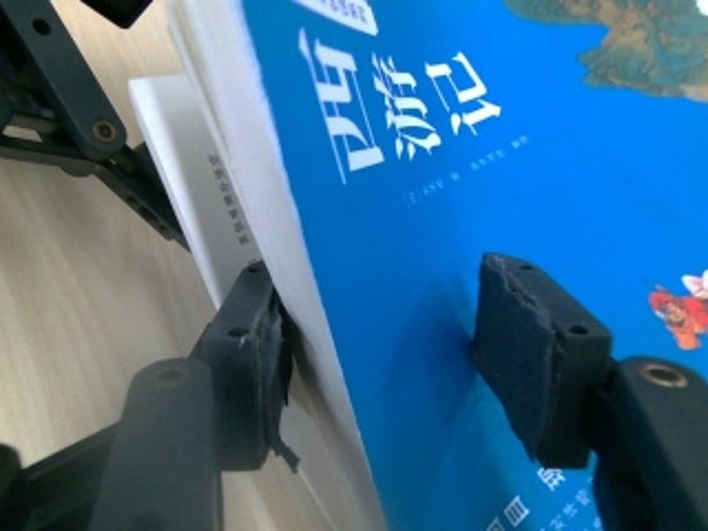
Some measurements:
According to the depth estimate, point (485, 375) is 10.1 cm from the camera.
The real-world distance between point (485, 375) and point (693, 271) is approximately 12.0 cm.
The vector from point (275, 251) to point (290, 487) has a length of 8.6 cm.
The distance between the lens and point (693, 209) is 18.7 cm.
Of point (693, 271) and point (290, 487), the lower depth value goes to point (290, 487).
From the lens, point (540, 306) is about 8.2 cm away.
